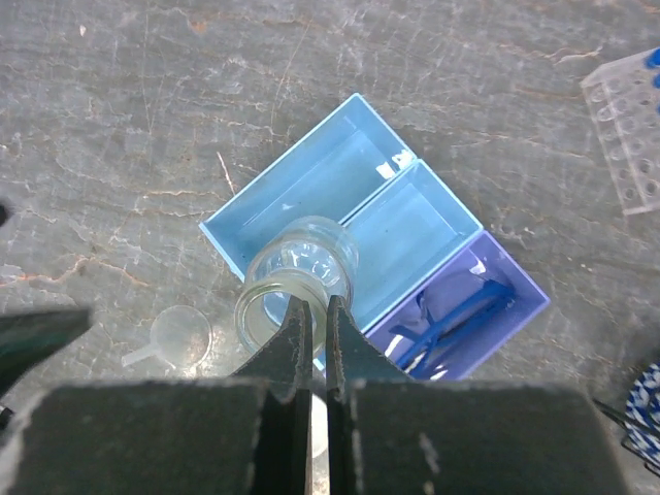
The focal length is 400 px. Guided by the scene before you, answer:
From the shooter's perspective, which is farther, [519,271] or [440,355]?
[440,355]

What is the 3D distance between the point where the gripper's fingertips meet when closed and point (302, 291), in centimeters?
1.2

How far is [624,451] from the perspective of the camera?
0.360 meters

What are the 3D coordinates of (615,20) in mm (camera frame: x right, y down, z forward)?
(272, -216, 378)

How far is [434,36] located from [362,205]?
0.203 m

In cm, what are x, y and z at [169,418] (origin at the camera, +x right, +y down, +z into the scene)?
(-1.3, 1.4, 3.3)

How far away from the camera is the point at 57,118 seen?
0.419 m

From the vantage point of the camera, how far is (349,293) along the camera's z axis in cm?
17.0

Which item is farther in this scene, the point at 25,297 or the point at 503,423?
the point at 25,297

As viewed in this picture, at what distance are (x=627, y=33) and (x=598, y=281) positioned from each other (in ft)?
0.771

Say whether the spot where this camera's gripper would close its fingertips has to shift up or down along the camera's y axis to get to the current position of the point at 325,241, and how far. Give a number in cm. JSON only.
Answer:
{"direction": "up", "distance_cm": 2.3}

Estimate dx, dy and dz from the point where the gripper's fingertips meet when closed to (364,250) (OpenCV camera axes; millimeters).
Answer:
(37, -19, 234)

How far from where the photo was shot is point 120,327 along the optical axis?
1.320ft

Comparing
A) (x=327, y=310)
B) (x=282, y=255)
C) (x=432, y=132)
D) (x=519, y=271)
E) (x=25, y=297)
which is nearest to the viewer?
(x=327, y=310)

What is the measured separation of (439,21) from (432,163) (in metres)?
0.142

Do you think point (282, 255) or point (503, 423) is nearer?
point (503, 423)

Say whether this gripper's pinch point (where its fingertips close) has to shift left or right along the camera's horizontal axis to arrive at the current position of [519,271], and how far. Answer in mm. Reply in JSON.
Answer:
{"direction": "right", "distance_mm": 148}

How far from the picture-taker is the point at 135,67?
414mm

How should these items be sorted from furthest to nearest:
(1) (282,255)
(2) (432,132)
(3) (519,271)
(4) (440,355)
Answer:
(2) (432,132), (4) (440,355), (3) (519,271), (1) (282,255)

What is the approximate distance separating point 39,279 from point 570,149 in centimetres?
54.2

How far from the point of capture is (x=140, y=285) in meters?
0.403

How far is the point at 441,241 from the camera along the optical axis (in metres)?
0.377

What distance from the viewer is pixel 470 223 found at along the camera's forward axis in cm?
31.8

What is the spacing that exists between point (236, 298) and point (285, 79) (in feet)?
0.728

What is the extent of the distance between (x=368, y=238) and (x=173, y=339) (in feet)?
0.708

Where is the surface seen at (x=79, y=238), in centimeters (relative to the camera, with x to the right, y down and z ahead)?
(-25.4, -1.0, 41.0)

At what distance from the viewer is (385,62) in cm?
39.4
